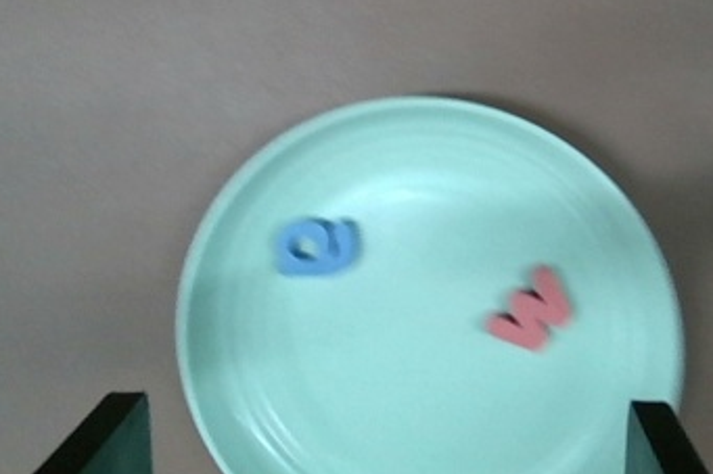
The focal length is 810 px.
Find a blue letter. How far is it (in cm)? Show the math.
Position in the image: (318, 245)
Opposite edges: (277, 247), (360, 247)
Span in pixels = 360 - 277 = 83 px
Actual span: about 3.5 cm
Depth = focal length * actual span / span in pixels = 810 * 3.5 / 83 = 34.2 cm
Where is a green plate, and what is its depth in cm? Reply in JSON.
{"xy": [394, 462], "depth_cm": 34.7}
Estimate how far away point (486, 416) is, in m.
0.340
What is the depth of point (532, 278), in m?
0.332
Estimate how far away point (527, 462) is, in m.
0.338
